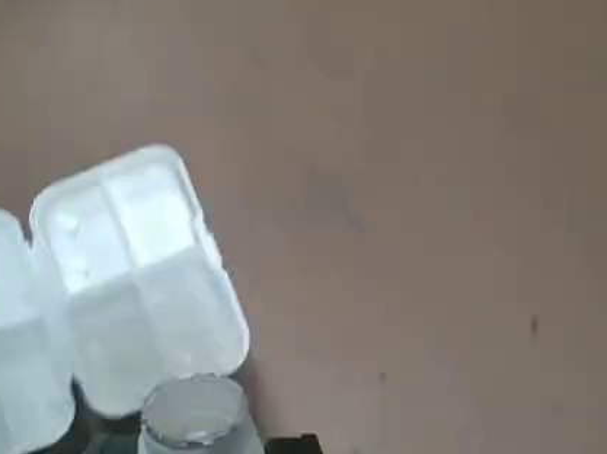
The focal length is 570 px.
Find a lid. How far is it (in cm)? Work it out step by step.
Location: (155, 315)
Edges: (67, 309), (217, 249)
Apparent size = sqrt((217 - 67)**2 + (309 - 249)**2) = 162 px
True size ~ 7.1 cm
Distance = focal length * true size / apparent size = 570 * 7.1 / 162 = 25.0 cm
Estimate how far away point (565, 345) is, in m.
0.265
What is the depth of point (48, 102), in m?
0.286
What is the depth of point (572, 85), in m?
0.298
